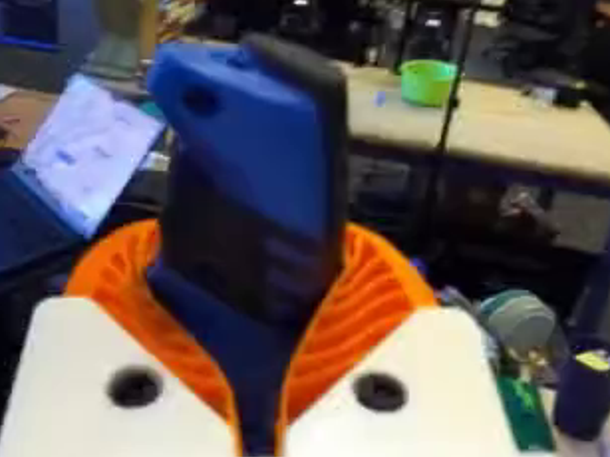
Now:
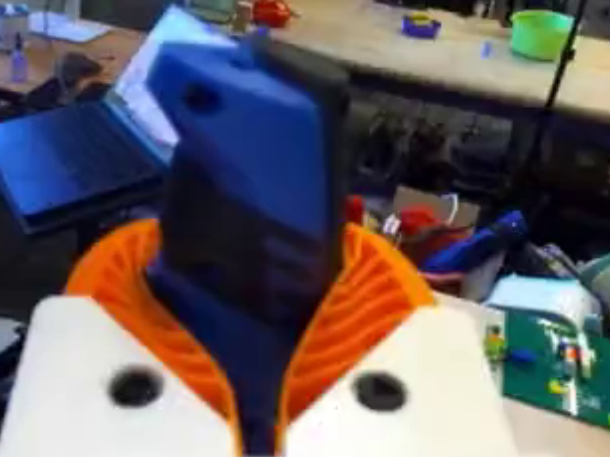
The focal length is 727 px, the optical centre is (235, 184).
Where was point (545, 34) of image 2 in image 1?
[432, 82]
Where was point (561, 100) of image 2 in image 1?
[451, 144]
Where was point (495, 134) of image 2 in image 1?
[394, 176]
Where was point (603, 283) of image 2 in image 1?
[497, 322]
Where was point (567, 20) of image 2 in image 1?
[451, 69]
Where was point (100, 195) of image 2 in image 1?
[13, 268]
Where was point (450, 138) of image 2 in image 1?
[352, 181]
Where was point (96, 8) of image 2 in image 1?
out of view
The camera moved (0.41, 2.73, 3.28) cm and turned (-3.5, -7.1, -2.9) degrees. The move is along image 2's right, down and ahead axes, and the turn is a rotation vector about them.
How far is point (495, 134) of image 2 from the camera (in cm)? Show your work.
Same point in image 1: (394, 176)
Lens distortion: small
With the camera's turn undone = (394, 176) rotated by (3.5, 7.1, 2.9) degrees = (493, 141)
Disparity in y = 141 - 134 = 7 px, too small to triangulate
Depth by eye ≈ 308.2 cm
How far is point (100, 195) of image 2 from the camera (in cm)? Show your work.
Same point in image 1: (13, 268)
Lens distortion: small
With the camera's turn undone = (13, 268) rotated by (3.5, 7.1, 2.9) degrees = (106, 213)
Disparity in y = 213 - 195 = 18 px
Pixels from centre = 213 - 184 = 29 px
Depth = (focal length · move down - pixels from centre · move ahead) / disparity = (727 · 2.73 - 29 · 3.28) / 18 = (1984.71 - 95.12) / 18 = 1889.59 / 18 = 105.0 cm
